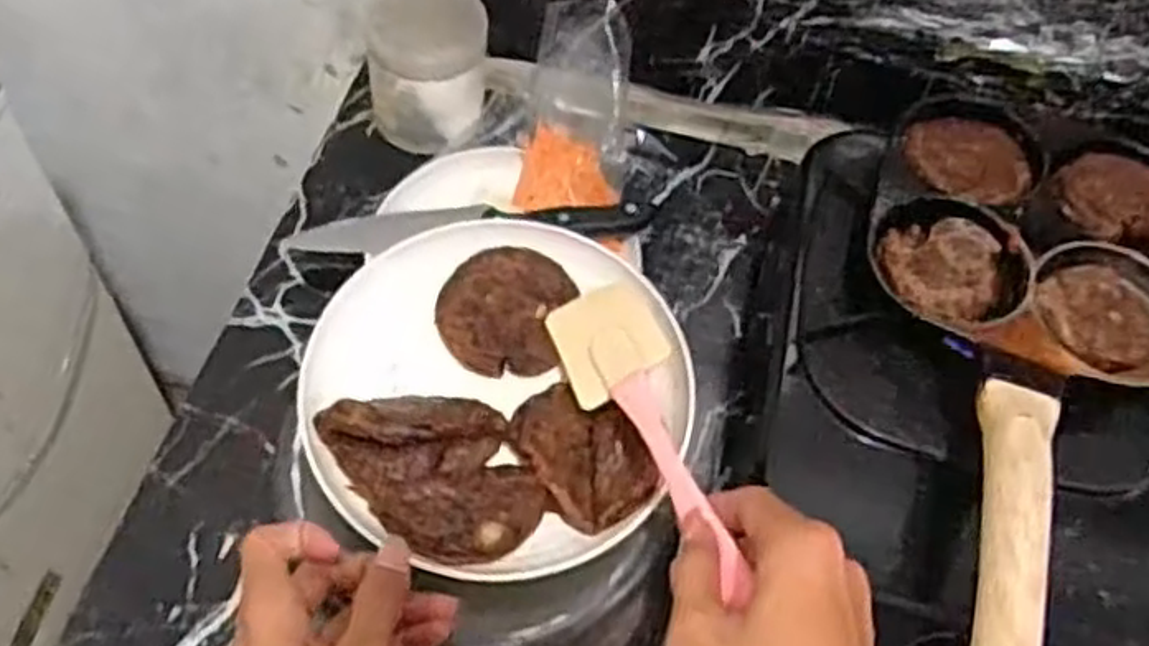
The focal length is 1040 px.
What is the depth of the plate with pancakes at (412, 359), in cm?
52.3
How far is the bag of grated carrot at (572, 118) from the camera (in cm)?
77.6
